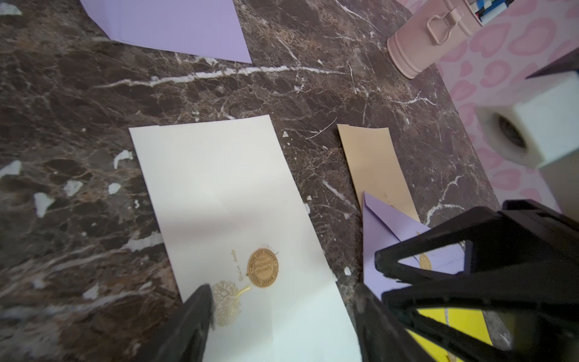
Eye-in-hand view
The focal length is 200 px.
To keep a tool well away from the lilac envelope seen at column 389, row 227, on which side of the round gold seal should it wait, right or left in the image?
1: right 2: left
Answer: 2
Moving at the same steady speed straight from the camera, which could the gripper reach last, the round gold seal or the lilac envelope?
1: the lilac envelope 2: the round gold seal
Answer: 1
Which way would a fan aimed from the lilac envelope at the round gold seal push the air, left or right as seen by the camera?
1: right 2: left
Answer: 2
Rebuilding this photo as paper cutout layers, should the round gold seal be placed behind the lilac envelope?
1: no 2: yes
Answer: 1
